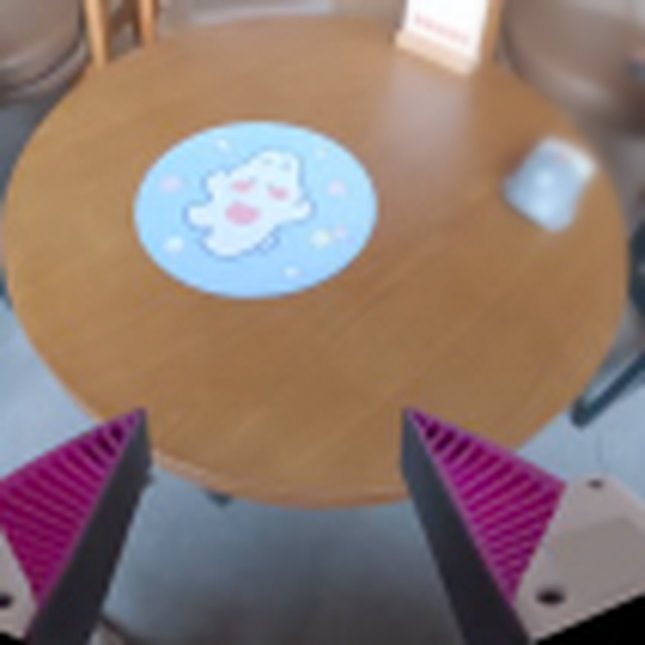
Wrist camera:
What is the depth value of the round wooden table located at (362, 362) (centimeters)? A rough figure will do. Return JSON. {"value_cm": 36}
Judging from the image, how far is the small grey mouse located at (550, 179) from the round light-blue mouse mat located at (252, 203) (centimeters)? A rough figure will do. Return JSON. {"value_cm": 26}
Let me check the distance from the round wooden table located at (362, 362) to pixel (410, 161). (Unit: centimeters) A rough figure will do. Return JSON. {"value_cm": 22}
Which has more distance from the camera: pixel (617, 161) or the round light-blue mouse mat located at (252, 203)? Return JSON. {"value": "pixel (617, 161)"}
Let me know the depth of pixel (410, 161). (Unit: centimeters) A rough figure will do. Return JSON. {"value_cm": 48}
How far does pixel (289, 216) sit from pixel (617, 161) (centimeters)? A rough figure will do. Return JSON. {"value_cm": 149}
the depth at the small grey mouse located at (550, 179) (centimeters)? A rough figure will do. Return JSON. {"value_cm": 43}
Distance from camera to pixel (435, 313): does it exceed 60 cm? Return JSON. {"value": false}
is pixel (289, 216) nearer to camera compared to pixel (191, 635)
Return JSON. {"value": true}
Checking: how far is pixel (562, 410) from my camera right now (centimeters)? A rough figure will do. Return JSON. {"value_cm": 35}
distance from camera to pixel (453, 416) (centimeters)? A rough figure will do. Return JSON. {"value_cm": 35}
